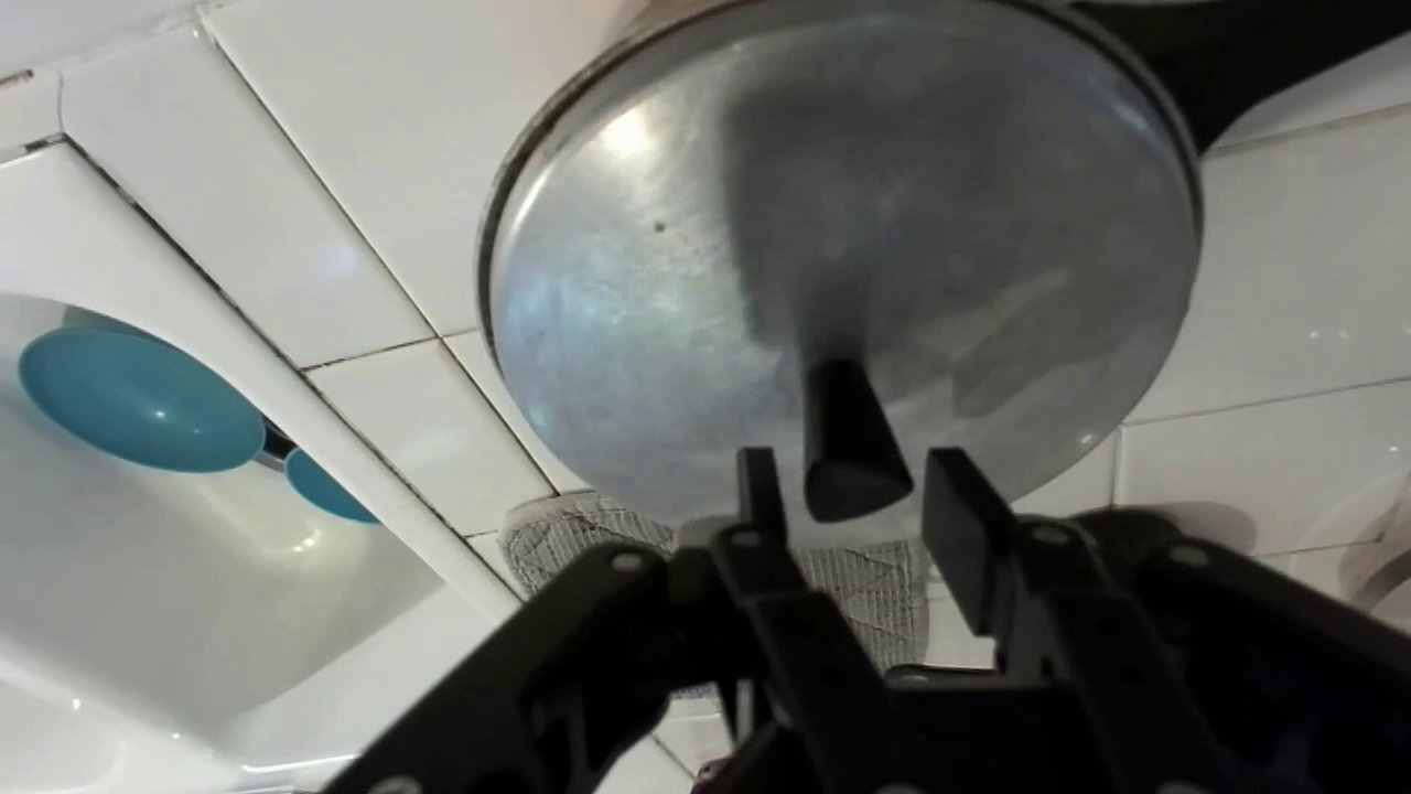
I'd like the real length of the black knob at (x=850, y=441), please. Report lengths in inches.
1.5 in

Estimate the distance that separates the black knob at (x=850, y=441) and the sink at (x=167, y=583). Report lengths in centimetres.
66.5 cm

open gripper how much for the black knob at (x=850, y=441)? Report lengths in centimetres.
2.0 cm

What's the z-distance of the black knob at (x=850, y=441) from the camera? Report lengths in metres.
0.173 m

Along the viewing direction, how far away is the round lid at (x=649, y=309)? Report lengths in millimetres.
184 mm

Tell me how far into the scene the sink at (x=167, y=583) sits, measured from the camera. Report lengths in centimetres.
63.7 cm

